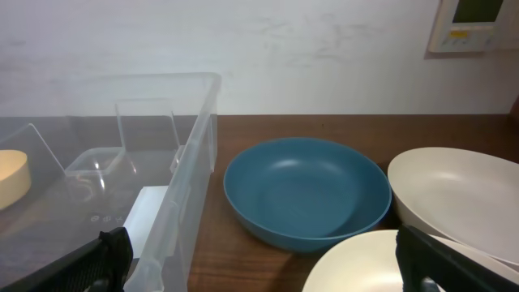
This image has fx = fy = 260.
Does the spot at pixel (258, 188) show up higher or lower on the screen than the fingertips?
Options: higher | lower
higher
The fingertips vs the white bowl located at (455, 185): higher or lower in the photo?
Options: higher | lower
lower
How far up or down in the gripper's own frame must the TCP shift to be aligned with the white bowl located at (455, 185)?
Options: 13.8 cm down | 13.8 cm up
13.8 cm down
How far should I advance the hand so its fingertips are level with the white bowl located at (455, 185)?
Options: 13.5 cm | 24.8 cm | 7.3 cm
24.8 cm
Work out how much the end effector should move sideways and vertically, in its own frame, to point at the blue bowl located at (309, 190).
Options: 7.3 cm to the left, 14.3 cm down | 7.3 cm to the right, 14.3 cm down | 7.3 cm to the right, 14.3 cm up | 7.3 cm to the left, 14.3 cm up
7.3 cm to the right, 14.3 cm down
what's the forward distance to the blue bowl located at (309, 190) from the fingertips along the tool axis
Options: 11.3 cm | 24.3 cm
24.3 cm
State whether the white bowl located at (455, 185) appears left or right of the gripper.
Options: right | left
right
